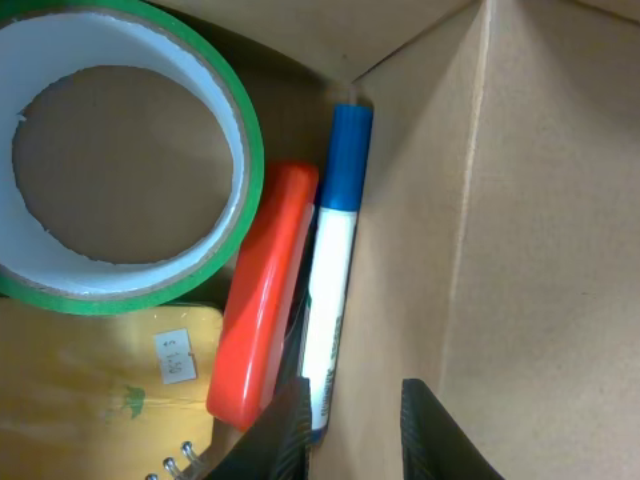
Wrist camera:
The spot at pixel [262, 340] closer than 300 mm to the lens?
yes

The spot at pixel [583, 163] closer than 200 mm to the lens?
yes

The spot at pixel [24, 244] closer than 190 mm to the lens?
yes

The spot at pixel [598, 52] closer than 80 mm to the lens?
no

